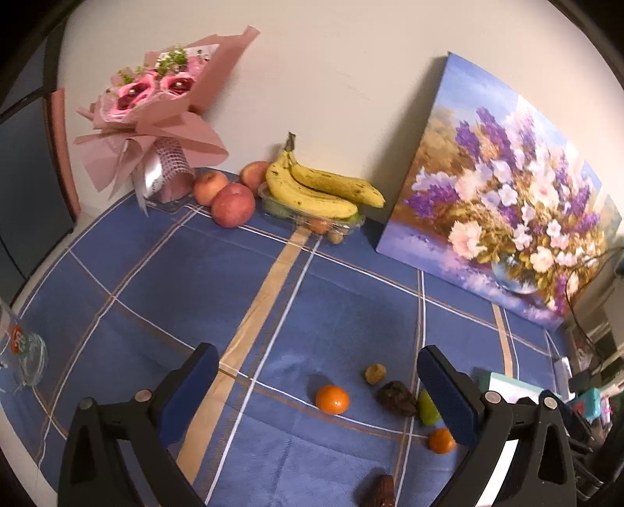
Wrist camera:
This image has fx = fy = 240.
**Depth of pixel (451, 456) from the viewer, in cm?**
The camera is 20.5 centimetres from pixel (451, 456).

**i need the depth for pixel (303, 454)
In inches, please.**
7.7 inches or so.

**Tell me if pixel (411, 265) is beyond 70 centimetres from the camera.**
no

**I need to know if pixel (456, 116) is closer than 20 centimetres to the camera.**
no

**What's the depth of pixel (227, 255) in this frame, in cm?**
Estimated at 34.3 centimetres.

